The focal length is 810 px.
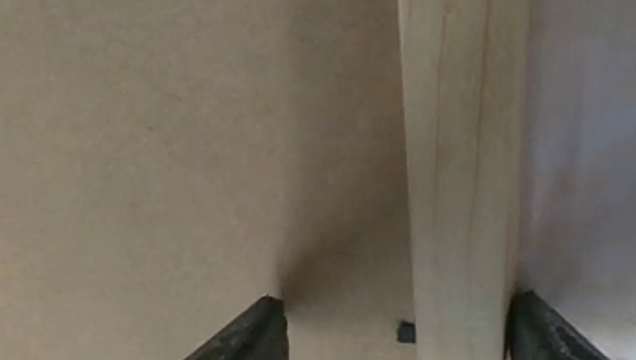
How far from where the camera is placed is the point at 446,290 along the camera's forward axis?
0.13 metres

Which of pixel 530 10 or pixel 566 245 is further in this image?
pixel 566 245

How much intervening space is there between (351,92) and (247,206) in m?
0.03

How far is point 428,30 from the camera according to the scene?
0.11m

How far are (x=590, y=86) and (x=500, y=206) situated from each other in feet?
0.07

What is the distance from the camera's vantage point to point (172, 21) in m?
0.13

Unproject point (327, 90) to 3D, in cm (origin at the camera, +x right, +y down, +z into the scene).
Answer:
(0.2, -1.4, 12.5)

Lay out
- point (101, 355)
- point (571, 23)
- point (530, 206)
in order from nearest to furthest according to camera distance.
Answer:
point (571, 23) < point (530, 206) < point (101, 355)

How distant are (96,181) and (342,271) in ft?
0.15

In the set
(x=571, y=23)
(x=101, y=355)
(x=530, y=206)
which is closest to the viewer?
(x=571, y=23)

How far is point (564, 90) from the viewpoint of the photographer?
11.6 cm

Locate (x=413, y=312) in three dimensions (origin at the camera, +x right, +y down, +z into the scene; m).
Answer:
(0.018, 0.024, 0.145)

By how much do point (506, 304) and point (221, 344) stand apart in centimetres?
4.9

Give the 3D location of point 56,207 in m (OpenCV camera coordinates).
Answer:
(-0.048, 0.005, 0.156)

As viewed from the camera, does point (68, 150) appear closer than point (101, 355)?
Yes

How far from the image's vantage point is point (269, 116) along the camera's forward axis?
131 mm

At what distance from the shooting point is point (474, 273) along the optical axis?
0.13 m

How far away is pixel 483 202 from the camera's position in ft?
0.40

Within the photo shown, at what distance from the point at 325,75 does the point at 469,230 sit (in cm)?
3.3

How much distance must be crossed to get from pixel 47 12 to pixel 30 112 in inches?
0.80

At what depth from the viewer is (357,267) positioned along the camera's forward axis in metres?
0.14

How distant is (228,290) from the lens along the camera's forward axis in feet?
0.51

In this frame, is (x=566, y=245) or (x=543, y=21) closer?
(x=543, y=21)
